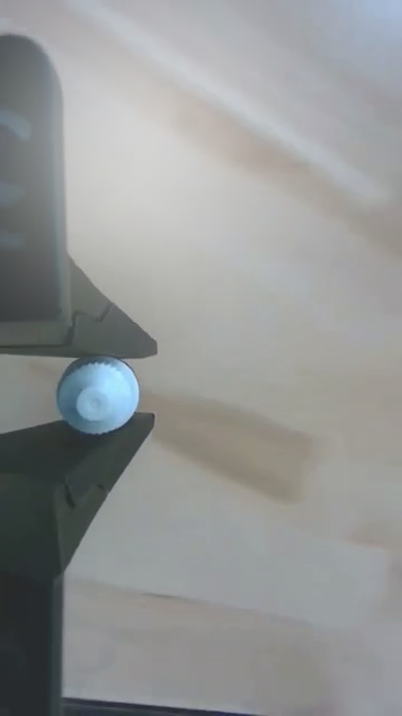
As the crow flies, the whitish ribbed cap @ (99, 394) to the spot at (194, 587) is 11.9 cm.
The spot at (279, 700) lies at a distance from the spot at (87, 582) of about 11.6 cm.
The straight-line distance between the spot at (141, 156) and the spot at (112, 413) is 9.0 cm.
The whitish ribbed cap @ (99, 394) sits 7.1 cm from the camera.
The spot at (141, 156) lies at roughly 11.9 cm from the camera.
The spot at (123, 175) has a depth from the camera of 11.9 cm.
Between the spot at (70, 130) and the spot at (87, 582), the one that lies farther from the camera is the spot at (87, 582).
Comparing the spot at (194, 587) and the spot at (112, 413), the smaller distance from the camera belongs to the spot at (112, 413).
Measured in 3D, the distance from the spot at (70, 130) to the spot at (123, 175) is 2.0 cm.
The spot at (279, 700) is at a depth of 17.0 cm.
